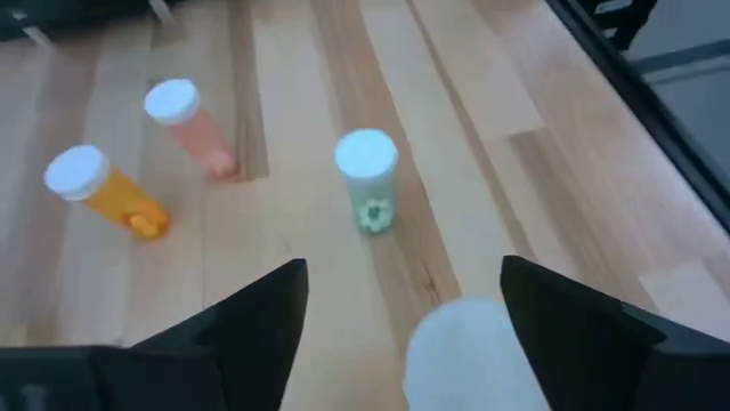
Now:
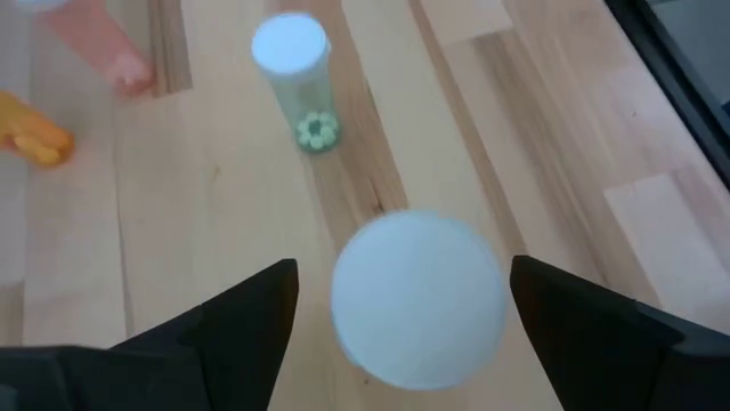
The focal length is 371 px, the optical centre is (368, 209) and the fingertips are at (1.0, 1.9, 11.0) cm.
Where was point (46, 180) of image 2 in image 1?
[147, 251]
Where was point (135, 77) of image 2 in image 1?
[223, 168]
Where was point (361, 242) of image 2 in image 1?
[426, 327]
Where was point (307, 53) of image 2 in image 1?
[380, 161]
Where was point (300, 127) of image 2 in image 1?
[361, 212]
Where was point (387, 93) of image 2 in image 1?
[435, 183]
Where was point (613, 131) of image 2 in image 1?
[643, 220]
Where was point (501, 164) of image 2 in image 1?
[541, 250]
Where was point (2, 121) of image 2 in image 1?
[126, 205]
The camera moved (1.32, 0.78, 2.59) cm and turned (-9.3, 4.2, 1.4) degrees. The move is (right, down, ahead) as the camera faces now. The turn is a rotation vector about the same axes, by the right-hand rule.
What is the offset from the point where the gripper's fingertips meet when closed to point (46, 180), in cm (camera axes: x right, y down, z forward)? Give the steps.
Match in image 1: (147, 251)
Lens distortion: small
Without the rotation = (147, 251) rotated by (9.3, -4.2, -1.4) degrees = (110, 197)
Shift in x = 110 - 46 = 64 px
Pixels from centre = 110 - 368 = -258 px
Depth = (focal length * move right - pixels from centre * move ahead) / shift = (371 * 1.32 - (-258) * 2.59) / 64 = (489.72 - (-668.22)) / 64 = 1157.94 / 64 = 18.1 cm
Right of the camera: about -16.0 cm
Down from the camera: about -1.4 cm
From the fingertips = (right, down, depth) - fingertips = (-16.0, -1.4, 18.1) - (1.0, 1.9, 11.0) = (-17.0, -3.3, 7.1) cm
Between the fingers? no
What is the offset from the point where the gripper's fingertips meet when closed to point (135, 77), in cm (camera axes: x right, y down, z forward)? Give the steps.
Match in image 1: (223, 168)
Lens distortion: small
Without the rotation = (223, 168) rotated by (9.3, -4.2, -1.4) degrees = (184, 107)
Shift in x = 184 - 135 = 49 px
Pixels from centre = 184 - 368 = -184 px
Depth = (focal length * move right - pixels from centre * move ahead) / shift = (371 * 1.32 - (-184) * 2.59) / 49 = (489.72 - (-476.56)) / 49 = 966.28 / 49 = 19.7 cm
Right of the camera: about -12.6 cm
Down from the camera: about -7.1 cm
From the fingertips = (right, down, depth) - fingertips = (-12.6, -7.1, 19.7) - (1.0, 1.9, 11.0) = (-13.6, -9.0, 8.7) cm
Between the fingers? no
